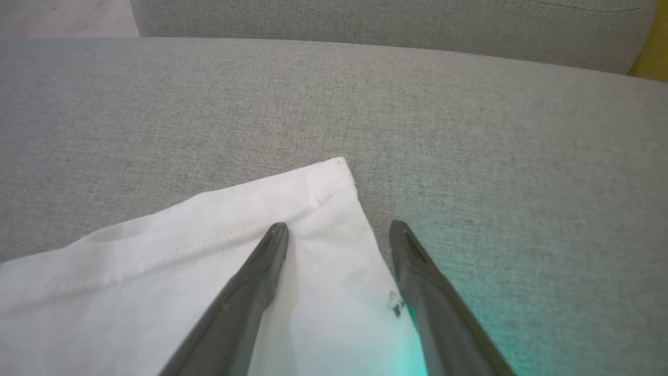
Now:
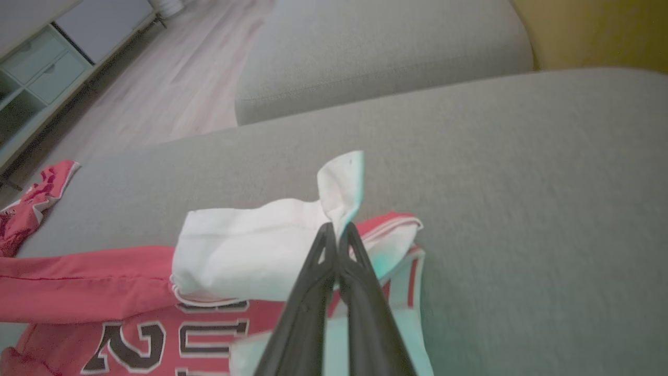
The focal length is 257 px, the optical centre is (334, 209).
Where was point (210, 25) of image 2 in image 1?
out of view
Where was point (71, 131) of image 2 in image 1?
out of view
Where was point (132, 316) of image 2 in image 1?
out of view
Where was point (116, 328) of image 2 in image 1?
out of view
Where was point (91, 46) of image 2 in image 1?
out of view
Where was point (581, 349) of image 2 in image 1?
out of view
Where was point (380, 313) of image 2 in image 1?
on the gripper
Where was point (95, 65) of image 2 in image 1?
out of view
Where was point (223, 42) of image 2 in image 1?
out of view
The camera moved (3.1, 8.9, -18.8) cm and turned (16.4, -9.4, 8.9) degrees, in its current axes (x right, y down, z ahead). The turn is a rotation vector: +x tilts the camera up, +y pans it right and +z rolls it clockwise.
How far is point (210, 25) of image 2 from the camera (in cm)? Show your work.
Same point in image 1: out of view, so can't triangulate
Depth by eye ≈ 199.1 cm
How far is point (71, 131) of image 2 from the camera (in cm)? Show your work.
Same point in image 1: out of view, so can't triangulate
Depth by eye ≈ 162.4 cm
